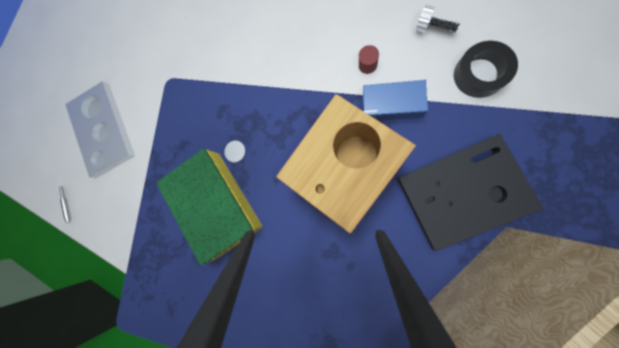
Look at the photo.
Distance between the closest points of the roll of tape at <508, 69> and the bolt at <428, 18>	2.3 cm
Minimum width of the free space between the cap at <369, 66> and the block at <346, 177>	5.8 cm
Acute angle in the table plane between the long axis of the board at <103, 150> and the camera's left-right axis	64 degrees
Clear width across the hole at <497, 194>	1.6 cm
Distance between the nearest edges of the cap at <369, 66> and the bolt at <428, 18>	4.7 cm
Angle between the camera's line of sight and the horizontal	78 degrees
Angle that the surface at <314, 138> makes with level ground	0 degrees
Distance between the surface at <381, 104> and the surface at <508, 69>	12.2 cm
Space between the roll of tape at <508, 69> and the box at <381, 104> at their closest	3.4 cm
